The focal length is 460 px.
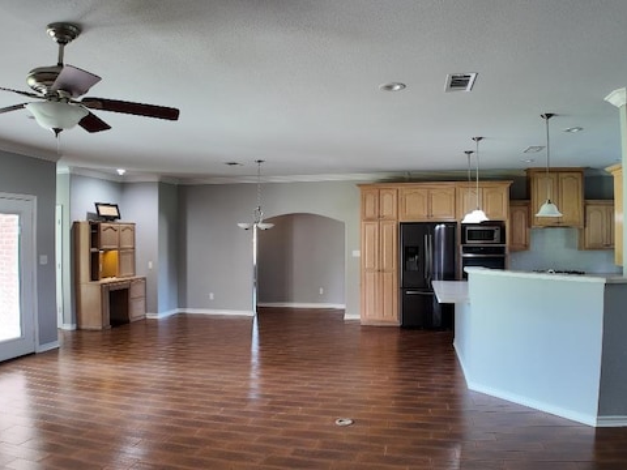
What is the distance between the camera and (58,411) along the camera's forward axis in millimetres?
3857

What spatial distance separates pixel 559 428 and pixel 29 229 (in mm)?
6009

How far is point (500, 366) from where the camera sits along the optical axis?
4007 millimetres

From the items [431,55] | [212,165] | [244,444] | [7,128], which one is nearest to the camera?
[431,55]

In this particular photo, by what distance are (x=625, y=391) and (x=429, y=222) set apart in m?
4.05

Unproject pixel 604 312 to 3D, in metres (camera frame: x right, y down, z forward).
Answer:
(2.14, 0.57, 3.31)

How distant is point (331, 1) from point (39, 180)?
17.0ft

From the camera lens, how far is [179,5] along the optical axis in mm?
2148

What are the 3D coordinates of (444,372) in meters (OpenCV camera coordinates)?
(1.38, 1.45, 4.78)

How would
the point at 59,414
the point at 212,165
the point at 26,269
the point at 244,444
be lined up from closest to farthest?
the point at 244,444 → the point at 59,414 → the point at 26,269 → the point at 212,165

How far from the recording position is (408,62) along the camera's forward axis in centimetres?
278

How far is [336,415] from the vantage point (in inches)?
144

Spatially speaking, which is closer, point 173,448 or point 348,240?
point 173,448

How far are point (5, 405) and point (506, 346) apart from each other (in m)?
4.33

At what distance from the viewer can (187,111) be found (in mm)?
3950

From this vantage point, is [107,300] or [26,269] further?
[107,300]

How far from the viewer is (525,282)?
376cm

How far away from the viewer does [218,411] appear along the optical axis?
379cm

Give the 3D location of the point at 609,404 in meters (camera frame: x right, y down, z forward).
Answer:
(2.21, 1.26, 3.35)

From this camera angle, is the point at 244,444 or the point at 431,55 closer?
the point at 431,55

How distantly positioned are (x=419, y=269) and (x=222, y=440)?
181 inches

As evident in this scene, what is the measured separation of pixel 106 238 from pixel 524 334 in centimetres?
640

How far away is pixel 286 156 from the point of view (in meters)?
6.14
